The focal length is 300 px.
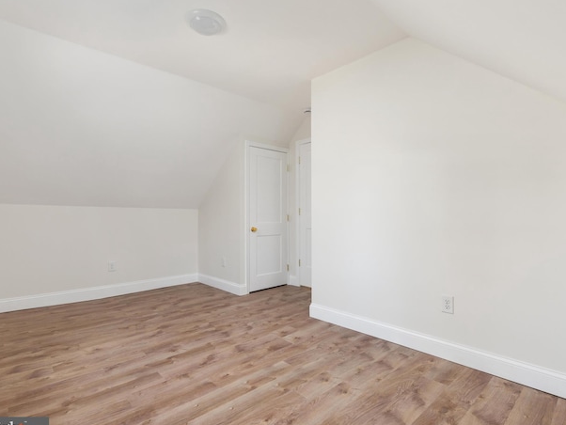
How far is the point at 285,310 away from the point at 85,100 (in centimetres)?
287

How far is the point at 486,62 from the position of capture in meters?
1.91

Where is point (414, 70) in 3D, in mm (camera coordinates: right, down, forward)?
(1041, -1132, 2422)

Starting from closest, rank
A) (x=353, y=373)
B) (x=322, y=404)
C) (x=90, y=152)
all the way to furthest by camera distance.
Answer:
(x=322, y=404) < (x=353, y=373) < (x=90, y=152)

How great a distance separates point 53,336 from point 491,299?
350 centimetres

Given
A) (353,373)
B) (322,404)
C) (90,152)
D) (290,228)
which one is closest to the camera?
(322,404)

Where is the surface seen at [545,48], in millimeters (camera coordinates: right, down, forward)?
(1076, -672, 1261)

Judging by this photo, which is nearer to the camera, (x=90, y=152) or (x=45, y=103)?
(x=45, y=103)

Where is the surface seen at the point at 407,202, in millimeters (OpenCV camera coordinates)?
(1003, -78, 2444)

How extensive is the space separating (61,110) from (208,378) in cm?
266

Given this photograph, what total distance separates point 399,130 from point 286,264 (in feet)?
8.68

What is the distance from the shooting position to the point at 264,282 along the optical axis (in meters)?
4.20

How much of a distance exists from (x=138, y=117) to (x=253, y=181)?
5.15ft

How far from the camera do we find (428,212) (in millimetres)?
2331

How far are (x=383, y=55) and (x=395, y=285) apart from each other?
195 centimetres

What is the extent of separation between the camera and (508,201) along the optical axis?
6.53 feet

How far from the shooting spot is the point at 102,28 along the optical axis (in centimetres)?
221

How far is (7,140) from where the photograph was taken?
8.92ft

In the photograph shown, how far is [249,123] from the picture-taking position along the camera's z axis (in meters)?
3.88

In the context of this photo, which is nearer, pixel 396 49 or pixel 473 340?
pixel 473 340

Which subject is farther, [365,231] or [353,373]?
[365,231]

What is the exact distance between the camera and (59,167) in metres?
3.17

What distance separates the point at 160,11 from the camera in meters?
2.03
